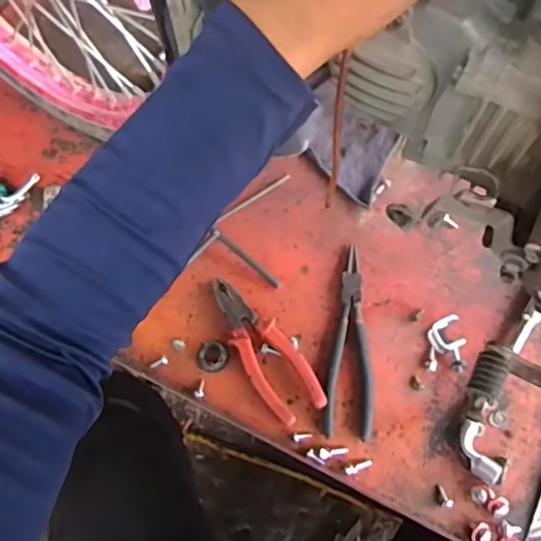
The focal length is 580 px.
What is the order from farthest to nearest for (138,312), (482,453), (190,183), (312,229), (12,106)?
1. (12,106)
2. (312,229)
3. (482,453)
4. (138,312)
5. (190,183)

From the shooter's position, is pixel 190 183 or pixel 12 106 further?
pixel 12 106

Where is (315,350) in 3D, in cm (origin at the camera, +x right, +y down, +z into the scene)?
(4.9, 8.7, 62.5)

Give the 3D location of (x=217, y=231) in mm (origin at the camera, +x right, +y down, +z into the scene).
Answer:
(-62, -45, 668)

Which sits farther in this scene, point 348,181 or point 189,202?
point 348,181

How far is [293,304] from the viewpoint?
65.0cm

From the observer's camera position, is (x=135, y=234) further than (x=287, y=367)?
No

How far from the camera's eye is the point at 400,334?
62.8 centimetres

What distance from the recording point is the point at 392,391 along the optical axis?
0.605 metres

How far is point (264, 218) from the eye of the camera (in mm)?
696

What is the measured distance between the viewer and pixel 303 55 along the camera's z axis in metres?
0.279

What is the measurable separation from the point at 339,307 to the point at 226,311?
0.126m

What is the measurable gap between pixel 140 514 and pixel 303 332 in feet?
0.978

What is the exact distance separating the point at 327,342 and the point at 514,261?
280mm

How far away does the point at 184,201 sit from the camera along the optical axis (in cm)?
31.1

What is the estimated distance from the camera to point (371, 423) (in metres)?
0.585

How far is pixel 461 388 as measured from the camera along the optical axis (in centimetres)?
59.7

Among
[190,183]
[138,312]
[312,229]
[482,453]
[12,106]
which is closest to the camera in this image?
[190,183]

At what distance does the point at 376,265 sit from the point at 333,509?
0.495m

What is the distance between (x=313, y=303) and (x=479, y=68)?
370mm

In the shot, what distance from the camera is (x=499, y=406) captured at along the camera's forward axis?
0.595 meters

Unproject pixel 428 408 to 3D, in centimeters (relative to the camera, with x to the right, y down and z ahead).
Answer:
(16.3, 14.3, 59.3)

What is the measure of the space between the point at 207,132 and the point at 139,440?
1.800 feet
